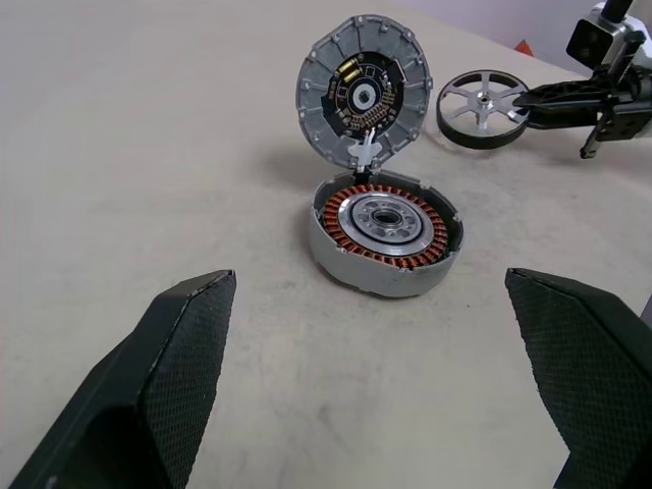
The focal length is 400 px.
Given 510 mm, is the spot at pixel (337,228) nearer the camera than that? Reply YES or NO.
YES
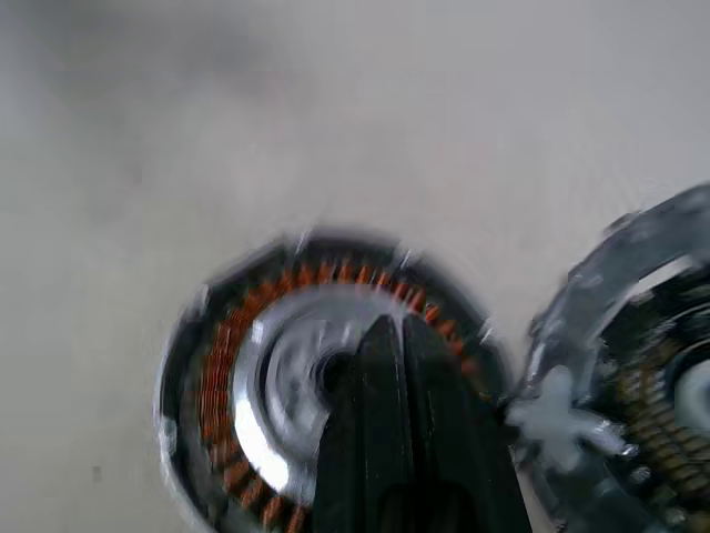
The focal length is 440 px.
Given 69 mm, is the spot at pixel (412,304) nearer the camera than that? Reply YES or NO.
NO
